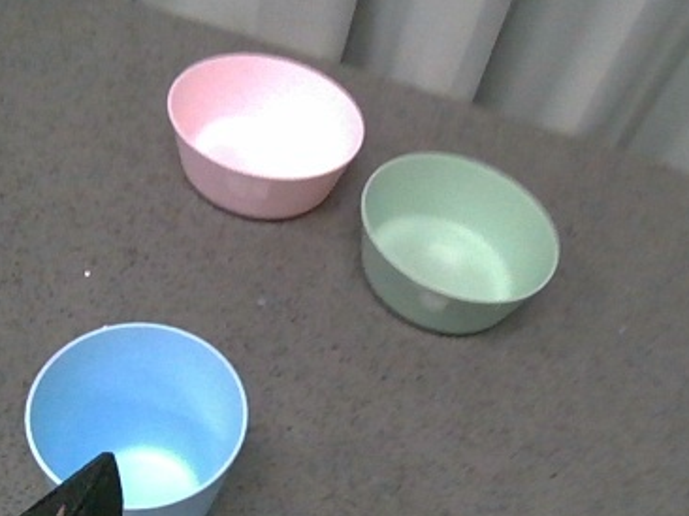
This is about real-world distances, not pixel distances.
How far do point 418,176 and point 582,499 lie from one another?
212mm

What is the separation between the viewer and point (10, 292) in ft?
1.265

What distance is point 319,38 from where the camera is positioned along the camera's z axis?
60.5 centimetres

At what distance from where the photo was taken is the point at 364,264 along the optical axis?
1.425 feet

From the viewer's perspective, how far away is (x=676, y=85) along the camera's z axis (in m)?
0.629

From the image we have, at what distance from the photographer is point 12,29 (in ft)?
1.773

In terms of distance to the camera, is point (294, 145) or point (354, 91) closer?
point (294, 145)

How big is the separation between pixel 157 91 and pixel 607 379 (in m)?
0.352

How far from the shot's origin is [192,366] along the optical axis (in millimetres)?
299

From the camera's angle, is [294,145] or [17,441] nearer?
[17,441]

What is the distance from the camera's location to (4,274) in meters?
0.394

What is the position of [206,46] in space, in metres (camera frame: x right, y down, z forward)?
(-0.105, -0.160, 0.581)

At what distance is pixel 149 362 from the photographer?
0.300m

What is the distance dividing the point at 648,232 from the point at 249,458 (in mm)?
352

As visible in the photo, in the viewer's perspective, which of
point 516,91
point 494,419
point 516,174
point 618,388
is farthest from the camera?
point 516,91

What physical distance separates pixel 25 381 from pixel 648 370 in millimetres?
350

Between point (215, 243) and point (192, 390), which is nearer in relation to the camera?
point (192, 390)

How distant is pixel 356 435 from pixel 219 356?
0.364ft

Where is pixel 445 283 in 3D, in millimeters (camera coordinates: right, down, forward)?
(62, 16, 458)

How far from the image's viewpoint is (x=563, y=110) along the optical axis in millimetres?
630

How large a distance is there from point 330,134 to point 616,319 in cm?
22.0

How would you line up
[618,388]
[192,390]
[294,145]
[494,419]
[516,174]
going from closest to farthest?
[192,390]
[494,419]
[618,388]
[294,145]
[516,174]

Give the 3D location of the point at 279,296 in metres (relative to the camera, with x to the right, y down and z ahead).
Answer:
(-0.036, 0.022, 0.423)
